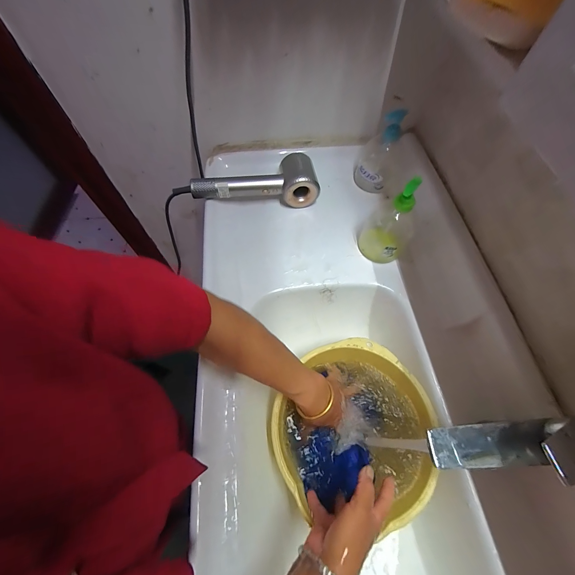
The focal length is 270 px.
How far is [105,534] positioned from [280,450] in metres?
0.245

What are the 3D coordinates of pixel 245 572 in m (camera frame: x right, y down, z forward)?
(-0.050, 0.334, 0.320)

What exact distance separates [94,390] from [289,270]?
1.184 ft

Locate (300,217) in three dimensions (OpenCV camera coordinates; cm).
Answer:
(2.8, -14.7, 57.3)

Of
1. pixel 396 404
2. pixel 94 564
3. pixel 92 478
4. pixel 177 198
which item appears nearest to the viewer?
pixel 94 564

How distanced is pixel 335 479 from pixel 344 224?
44.7 cm

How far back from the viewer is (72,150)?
64.3cm

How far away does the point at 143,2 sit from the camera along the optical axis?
0.432m

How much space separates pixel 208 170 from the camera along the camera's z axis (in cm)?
60.8

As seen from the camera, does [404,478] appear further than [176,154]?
No

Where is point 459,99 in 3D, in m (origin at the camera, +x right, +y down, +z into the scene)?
(0.308, -0.337, 0.490)

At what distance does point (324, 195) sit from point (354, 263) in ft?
0.601

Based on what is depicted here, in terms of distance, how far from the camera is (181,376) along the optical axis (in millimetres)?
611

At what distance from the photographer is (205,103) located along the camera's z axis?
578 mm

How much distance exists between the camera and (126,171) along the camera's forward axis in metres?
0.662

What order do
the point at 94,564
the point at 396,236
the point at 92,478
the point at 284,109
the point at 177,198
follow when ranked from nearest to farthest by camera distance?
the point at 94,564 < the point at 92,478 < the point at 396,236 < the point at 284,109 < the point at 177,198

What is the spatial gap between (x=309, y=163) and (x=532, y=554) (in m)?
0.686

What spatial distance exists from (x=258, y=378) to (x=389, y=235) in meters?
0.344

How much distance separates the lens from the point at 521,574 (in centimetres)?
33.4

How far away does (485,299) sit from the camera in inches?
17.23

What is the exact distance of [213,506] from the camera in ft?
1.128

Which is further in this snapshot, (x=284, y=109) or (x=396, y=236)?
(x=284, y=109)

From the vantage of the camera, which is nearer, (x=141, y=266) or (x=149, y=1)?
(x=141, y=266)
